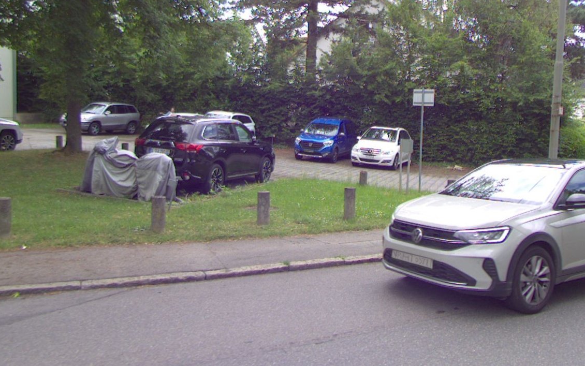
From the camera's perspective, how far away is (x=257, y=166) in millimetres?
13839

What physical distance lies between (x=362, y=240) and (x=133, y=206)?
410 cm

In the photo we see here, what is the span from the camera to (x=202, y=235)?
762 centimetres

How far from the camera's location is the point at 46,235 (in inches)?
274

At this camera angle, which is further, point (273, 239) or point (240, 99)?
point (240, 99)

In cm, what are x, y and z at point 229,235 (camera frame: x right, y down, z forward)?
(-93, 75, 773)

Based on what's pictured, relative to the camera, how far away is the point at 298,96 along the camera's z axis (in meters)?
25.3

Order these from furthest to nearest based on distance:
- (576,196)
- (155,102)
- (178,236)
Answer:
(155,102)
(178,236)
(576,196)

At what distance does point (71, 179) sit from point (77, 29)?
3948 millimetres

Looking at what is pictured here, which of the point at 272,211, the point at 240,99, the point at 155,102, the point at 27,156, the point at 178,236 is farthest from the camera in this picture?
the point at 155,102

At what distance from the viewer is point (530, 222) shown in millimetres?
5238

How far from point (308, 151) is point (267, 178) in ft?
23.4

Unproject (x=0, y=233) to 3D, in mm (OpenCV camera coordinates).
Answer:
(-3787, 629, 6791)

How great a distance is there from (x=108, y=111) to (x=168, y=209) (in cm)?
1967

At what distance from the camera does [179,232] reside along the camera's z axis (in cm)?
772

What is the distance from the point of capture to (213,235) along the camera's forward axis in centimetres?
765

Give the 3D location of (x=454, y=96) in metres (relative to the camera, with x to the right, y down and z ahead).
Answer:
(7.02, -3.62, 21.74)

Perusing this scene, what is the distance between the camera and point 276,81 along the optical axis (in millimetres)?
24733

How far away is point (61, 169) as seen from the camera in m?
12.9

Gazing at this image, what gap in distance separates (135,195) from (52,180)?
250cm

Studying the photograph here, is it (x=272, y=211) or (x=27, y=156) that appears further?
(x=27, y=156)

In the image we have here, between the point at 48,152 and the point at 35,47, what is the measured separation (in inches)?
116

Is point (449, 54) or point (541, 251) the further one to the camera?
point (449, 54)
